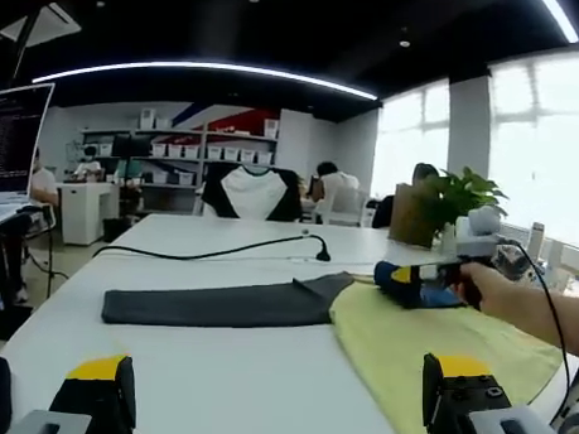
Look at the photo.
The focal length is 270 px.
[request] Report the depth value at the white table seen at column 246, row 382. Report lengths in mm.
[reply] around 204 millimeters
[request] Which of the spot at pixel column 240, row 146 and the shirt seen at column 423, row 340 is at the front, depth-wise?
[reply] the shirt seen at column 423, row 340
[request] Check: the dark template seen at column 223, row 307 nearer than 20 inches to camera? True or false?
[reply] true
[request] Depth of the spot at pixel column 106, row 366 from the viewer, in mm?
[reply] around 74 millimeters
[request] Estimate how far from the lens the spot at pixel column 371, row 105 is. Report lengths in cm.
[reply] around 446.9 centimeters
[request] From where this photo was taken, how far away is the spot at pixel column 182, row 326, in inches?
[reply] around 11.1 inches
